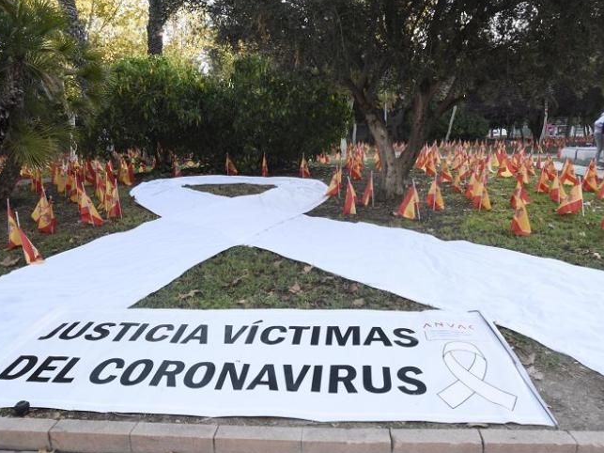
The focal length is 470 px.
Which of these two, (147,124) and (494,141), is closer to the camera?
(147,124)

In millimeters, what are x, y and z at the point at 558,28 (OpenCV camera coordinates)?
(3295, -2539, 6009)

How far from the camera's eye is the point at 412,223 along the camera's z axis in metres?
7.42

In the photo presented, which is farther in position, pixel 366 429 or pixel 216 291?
pixel 216 291

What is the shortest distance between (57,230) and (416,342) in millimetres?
6215

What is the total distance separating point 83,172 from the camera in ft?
38.7

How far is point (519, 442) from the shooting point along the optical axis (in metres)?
2.62

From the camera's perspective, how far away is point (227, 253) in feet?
20.2

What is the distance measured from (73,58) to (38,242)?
3.57 m

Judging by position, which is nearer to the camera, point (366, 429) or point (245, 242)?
point (366, 429)

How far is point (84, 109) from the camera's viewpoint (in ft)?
31.4

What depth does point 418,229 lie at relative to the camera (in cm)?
707

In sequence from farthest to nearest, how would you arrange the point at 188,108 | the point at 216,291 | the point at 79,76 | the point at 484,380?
1. the point at 188,108
2. the point at 79,76
3. the point at 216,291
4. the point at 484,380

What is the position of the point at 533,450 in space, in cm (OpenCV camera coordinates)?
(130, 126, 262)

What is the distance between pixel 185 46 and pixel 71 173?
1569 cm

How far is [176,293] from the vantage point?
4.85m

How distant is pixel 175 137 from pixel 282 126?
2.97m

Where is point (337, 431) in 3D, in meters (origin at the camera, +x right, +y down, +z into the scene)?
(0.21, 1.20, 2.75)

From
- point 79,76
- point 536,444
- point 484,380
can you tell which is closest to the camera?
point 536,444

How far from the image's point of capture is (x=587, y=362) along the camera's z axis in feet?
11.3

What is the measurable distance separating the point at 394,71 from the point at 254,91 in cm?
517

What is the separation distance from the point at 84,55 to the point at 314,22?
16.0ft

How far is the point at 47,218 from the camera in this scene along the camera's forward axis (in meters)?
7.35
